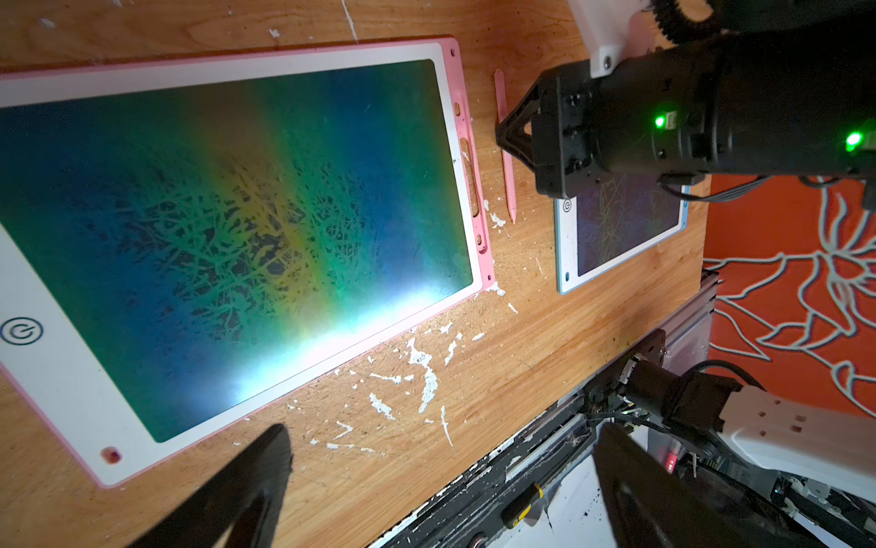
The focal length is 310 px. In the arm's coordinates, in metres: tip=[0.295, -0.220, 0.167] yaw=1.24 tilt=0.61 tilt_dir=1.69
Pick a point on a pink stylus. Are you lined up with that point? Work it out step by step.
Pink stylus: at (497, 75)
Going straight down, the gripper lands at: (329, 304)
Error right in the image ≈ 0.143 m
Error up in the image ≈ 0.160 m
Image right, in the arm's axes = (cos(yaw), sin(yaw)) = (cos(1.24), sin(1.24)) = (0.325, 0.946)
Image up, in the arm's axes = (-sin(yaw), cos(yaw)) = (-0.946, 0.325)
Move = error right × image right + error up × image up = 0.143 × (0.325, 0.946) + 0.160 × (-0.946, 0.325) = (-0.105, 0.187) m
Goal = tip + move = (0.295, -0.220) + (-0.105, 0.187) = (0.190, -0.033) m
Length of the move = √((-0.105)² + 0.187²) = 0.214 m
Lined up (within 0.02 m)? 0.214 ≥ 0.02, so no
